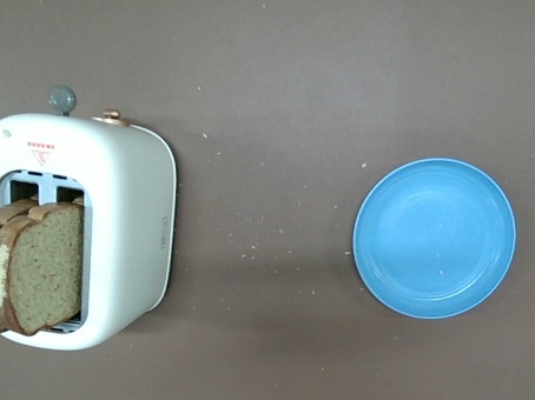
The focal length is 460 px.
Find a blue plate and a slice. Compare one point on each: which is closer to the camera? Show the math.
Blue plate: at (435, 224), depth: about 57.1 cm
Slice: at (37, 253), depth: about 37.8 cm
Depths: 37.8 < 57.1
Closer to the camera: slice
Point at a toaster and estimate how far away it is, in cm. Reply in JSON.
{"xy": [107, 160], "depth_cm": 40.6}
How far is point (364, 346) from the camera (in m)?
0.612
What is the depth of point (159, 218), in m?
0.520
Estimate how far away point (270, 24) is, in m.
0.527
